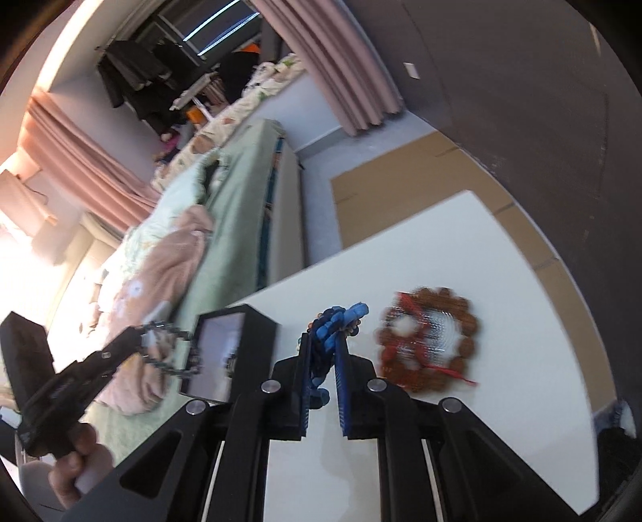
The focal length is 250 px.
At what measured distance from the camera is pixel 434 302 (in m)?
0.196

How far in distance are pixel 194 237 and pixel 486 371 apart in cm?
67.9

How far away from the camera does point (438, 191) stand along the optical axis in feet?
2.822

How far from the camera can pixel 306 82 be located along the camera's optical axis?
122.1cm

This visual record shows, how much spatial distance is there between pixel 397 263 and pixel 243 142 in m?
1.220

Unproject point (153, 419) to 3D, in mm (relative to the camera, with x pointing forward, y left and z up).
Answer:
(346, 336, -289)

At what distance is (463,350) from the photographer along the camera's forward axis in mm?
166

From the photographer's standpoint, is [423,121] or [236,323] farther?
[423,121]

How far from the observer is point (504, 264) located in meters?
0.185

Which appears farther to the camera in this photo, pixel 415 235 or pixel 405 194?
pixel 405 194

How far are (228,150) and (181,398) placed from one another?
1280mm

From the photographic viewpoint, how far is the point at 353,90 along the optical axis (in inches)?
45.74

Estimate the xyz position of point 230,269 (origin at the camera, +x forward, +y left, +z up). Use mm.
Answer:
(524, 201, 13)

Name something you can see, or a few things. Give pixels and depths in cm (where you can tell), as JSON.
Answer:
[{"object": "white table", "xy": [461, 249], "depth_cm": 22.2}, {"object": "blue braided bracelet", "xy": [337, 321]}]

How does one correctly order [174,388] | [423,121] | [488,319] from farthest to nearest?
[423,121], [174,388], [488,319]

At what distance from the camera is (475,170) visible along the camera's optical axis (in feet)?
2.641

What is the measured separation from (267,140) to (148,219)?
29.00 inches

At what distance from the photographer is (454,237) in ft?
0.764
